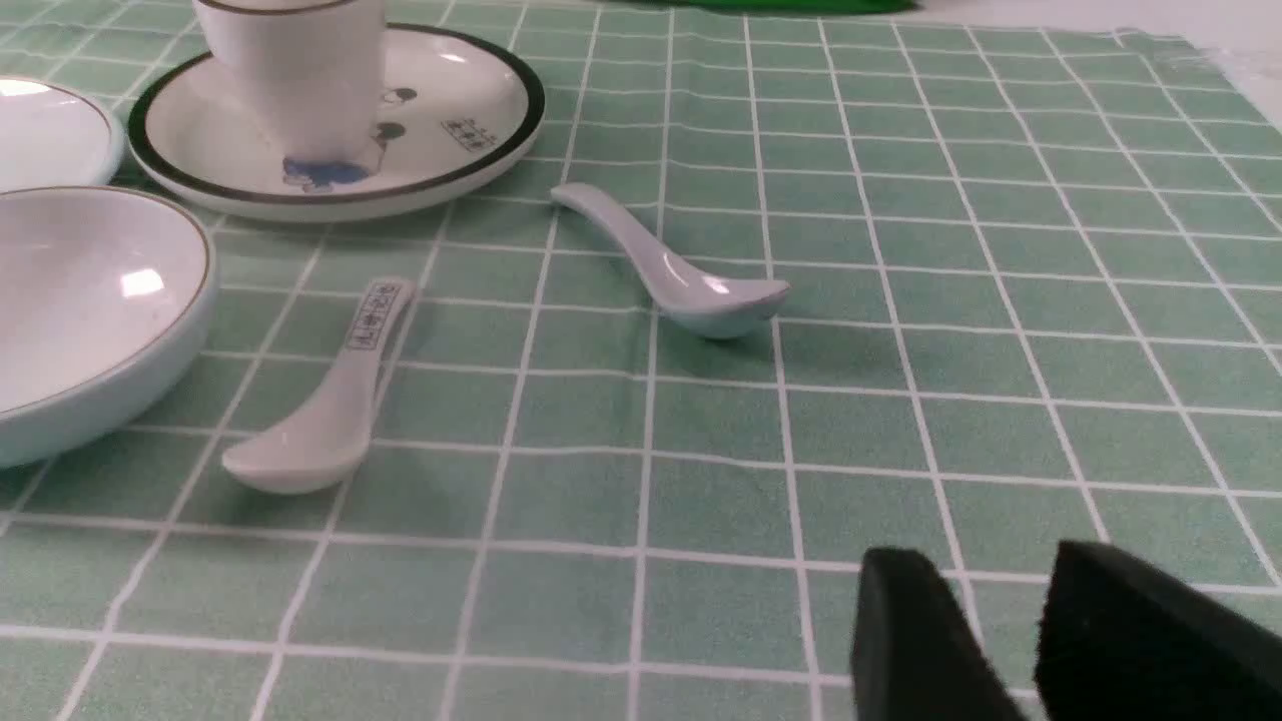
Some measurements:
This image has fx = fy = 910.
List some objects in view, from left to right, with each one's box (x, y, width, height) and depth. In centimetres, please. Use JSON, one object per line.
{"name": "white bowl", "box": [0, 186, 217, 282], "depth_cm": 34.1}
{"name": "white plate with black rim", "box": [128, 23, 417, 199], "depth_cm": 47.3}
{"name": "white ceramic cup", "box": [192, 0, 194, 163], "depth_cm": 38.5}
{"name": "white ceramic spoon", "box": [222, 277, 193, 218], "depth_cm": 28.4}
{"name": "white ceramic spoon", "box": [551, 183, 239, 156], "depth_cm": 34.3}

